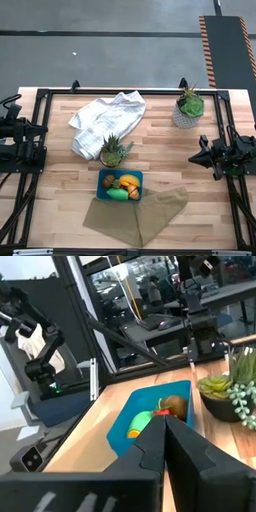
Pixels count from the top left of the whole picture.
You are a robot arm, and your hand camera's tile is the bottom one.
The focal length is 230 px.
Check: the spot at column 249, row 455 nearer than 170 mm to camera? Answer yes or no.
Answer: No
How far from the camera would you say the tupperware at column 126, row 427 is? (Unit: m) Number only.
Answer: 0.42
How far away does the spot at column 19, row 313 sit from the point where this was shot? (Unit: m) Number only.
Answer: 0.85
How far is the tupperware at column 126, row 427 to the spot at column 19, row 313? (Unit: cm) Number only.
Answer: 67
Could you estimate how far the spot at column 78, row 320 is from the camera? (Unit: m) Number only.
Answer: 0.76
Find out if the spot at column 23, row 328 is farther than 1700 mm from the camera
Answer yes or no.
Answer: No
